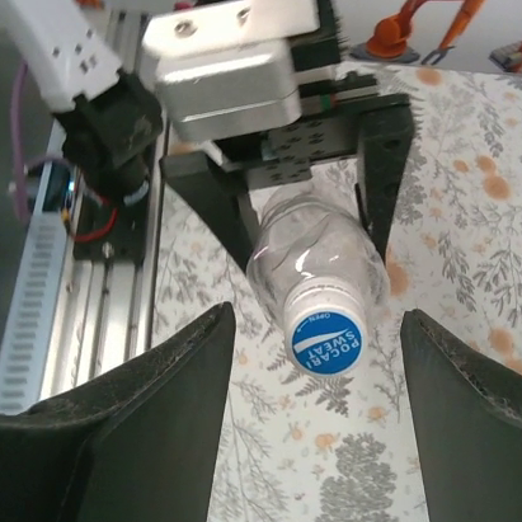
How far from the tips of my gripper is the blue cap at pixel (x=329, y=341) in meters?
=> 0.025
